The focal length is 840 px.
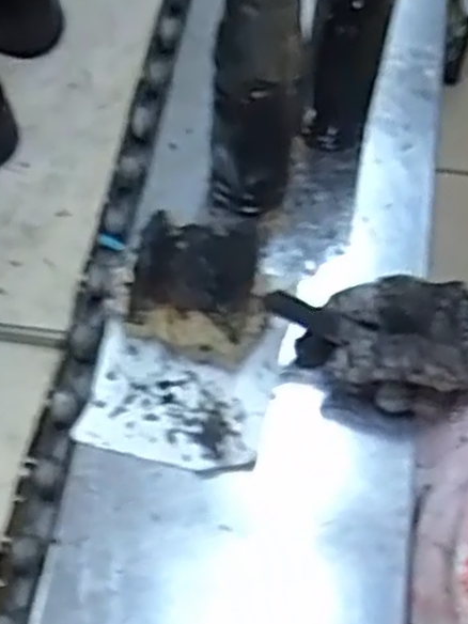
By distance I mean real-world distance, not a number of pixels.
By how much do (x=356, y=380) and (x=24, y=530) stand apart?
261 millimetres

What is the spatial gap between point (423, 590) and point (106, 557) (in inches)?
7.85

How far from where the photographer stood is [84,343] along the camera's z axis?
25.67 inches

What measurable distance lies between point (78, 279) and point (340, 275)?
0.210 metres

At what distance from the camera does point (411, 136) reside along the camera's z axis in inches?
28.65

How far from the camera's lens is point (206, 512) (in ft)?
1.800

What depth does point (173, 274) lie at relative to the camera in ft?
1.848

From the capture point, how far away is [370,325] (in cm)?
57.5

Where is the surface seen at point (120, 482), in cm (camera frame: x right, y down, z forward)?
(-7.7, 11.6, 55.4)

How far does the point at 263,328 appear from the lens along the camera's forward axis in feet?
1.985

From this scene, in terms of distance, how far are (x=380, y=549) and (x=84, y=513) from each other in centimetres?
19.8

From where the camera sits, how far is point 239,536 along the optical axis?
545 millimetres

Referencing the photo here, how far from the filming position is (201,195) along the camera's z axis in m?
0.696

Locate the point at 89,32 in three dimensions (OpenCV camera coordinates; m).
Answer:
(-0.138, -0.259, 0.829)

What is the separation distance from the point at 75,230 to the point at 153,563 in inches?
12.05

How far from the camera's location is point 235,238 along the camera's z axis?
57.6 centimetres

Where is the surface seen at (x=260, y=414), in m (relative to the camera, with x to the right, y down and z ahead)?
(0.018, 0.073, 0.590)

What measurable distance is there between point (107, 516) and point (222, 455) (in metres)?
0.088
